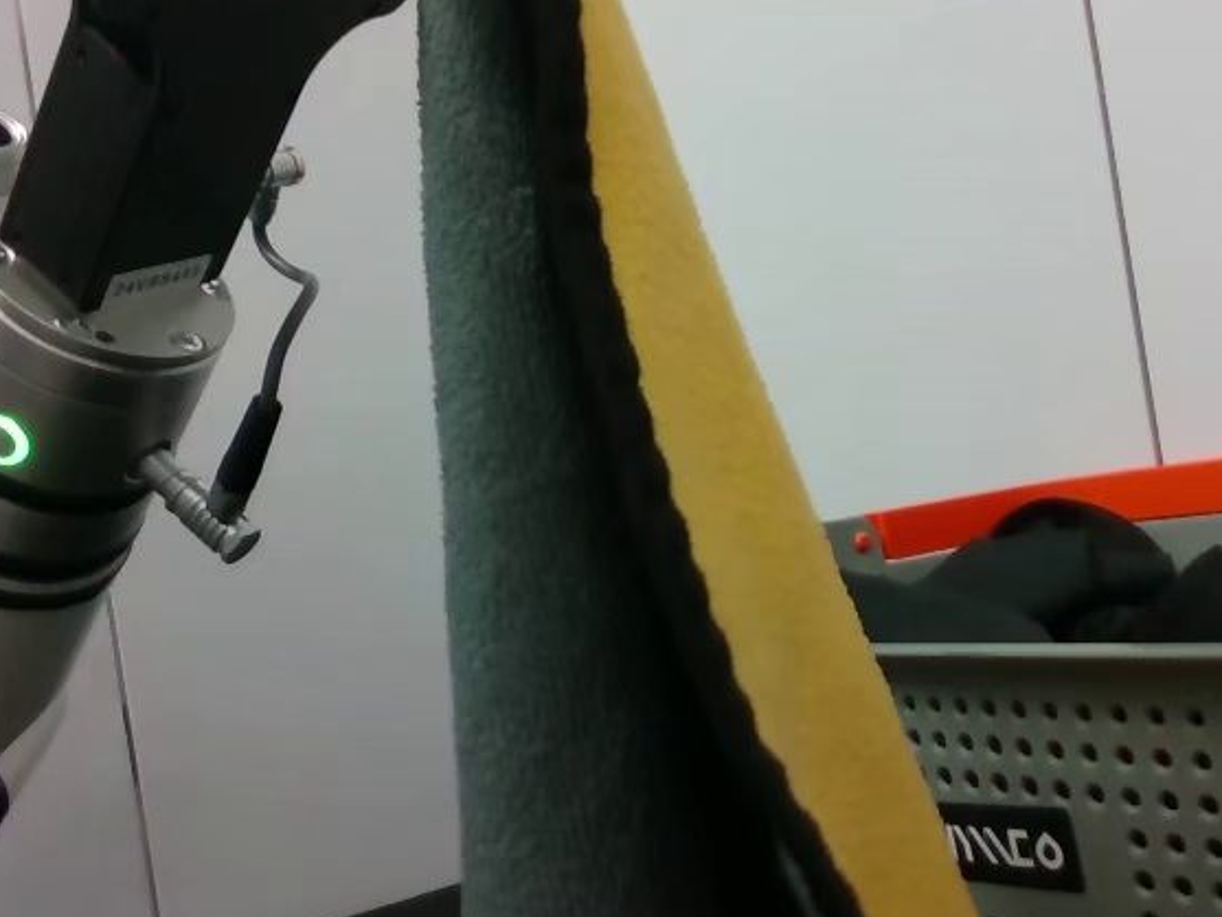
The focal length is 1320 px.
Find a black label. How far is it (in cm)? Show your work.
Position in the image: (1016, 845)
Opposite edges: (1008, 884), (1012, 807)
Size in the image = sqrt((1012 - 1008)**2 + (884 - 807)**2) = 77 px
Physical size ~ 2.3 cm
Depth = focal length * physical size / size in the image = 1320 * 2.3 / 77 = 39.4 cm
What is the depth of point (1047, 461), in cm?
69.6
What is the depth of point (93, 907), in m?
0.723
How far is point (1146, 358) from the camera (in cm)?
64.4
